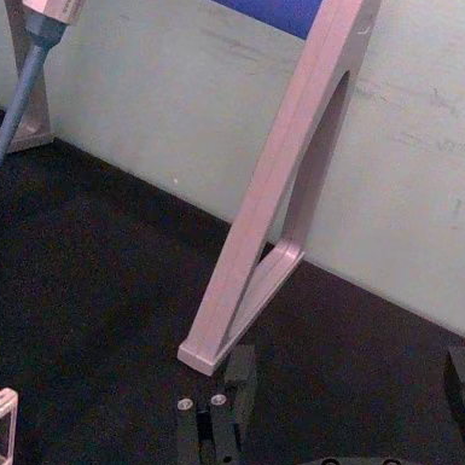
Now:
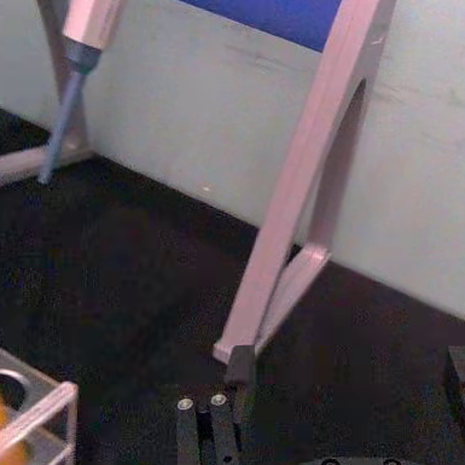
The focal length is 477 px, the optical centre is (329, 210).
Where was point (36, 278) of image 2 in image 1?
out of view
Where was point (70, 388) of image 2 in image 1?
[11, 395]
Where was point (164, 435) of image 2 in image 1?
[119, 445]
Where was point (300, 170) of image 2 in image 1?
[277, 164]
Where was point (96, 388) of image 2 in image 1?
[39, 395]
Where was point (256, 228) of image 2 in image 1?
[227, 223]
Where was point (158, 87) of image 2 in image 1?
[127, 70]
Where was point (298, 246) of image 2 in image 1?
[271, 244]
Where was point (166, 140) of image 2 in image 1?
[133, 127]
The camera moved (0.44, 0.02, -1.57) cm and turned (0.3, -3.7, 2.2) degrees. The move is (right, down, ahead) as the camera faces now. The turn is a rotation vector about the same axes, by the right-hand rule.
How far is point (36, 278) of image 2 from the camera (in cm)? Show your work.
Match in image 1: out of view, so can't triangulate
Depth by eye ≈ 33.3 cm
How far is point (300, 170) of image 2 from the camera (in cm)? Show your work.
Match in image 1: (277, 164)
Lens distortion: small
With the camera's turn undone = (277, 164) rotated by (-0.3, 3.7, -2.2) degrees = (306, 168)
Disparity in x = 306 − 300 = 6 px, too small to triangulate
Depth by eye ≈ 28.3 cm
